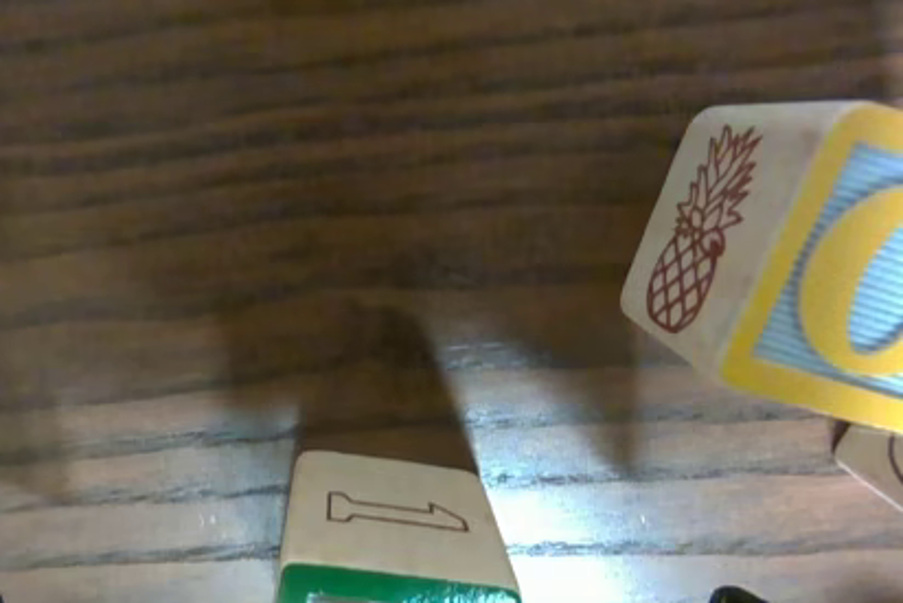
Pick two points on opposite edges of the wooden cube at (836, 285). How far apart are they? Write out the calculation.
True span: about 3.0 cm
Endpoints: (799, 405), (891, 109)
Span in pixels = sqrt((891 - 799)^2 + (405 - 109)^2) = 310 px
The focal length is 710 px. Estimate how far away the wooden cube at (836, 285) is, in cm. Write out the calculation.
Depth = focal length * true span / span in pixels = 710 * 3.0 / 310 = 6.9 cm
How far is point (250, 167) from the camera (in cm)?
9.7
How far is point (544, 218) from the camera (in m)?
0.099
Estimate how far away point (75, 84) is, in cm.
9.4
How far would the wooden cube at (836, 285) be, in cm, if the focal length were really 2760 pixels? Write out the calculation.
Depth = focal length * true span / span in pixels = 2760 * 3.0 / 310 = 26.7 cm
